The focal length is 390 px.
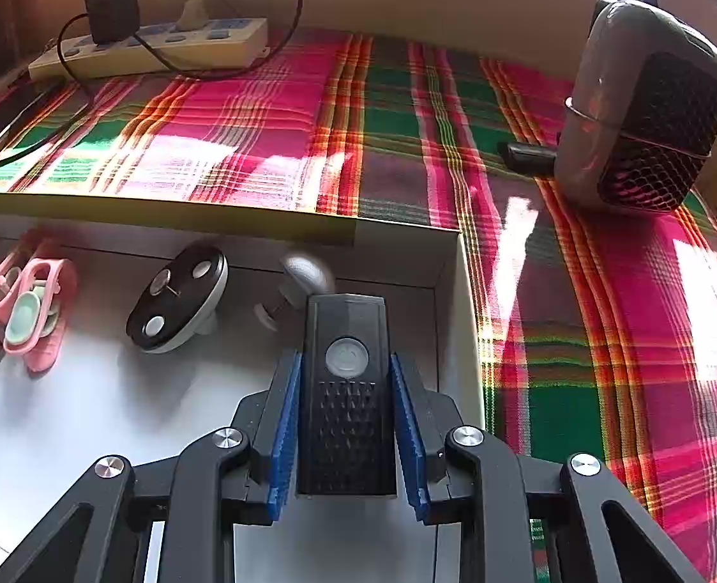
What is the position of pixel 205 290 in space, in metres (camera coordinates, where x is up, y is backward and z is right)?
(0.000, -0.122, -0.050)

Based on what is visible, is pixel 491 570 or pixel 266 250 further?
pixel 266 250

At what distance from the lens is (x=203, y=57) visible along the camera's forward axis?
0.26 metres

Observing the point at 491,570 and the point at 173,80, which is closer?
the point at 491,570

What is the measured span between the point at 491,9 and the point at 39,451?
1.576 feet

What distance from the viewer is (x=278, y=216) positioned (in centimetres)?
13.3

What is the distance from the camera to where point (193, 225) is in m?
0.14

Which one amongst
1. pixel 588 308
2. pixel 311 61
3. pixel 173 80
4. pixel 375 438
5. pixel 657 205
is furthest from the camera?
pixel 311 61

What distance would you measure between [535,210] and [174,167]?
0.20 m

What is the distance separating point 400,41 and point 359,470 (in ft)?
1.30

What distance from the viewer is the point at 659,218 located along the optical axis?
22.6cm

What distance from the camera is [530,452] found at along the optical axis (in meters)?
0.13

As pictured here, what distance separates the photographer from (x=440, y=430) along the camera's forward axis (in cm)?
8.4

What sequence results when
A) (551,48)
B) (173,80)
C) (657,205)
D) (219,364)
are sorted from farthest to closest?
(551,48), (173,80), (657,205), (219,364)

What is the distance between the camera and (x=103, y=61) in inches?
9.99

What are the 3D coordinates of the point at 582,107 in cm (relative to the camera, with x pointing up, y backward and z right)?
(9.7, -17.1, 12.4)

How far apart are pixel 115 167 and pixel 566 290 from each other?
25.4 cm

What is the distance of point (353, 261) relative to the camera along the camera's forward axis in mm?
146

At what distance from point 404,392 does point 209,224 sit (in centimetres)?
9.1

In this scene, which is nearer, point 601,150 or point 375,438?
point 375,438

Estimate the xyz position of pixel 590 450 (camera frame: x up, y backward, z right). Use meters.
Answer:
(-0.065, -0.127, 0.092)

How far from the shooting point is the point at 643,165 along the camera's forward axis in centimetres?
16.9

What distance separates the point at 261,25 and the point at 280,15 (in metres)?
0.08
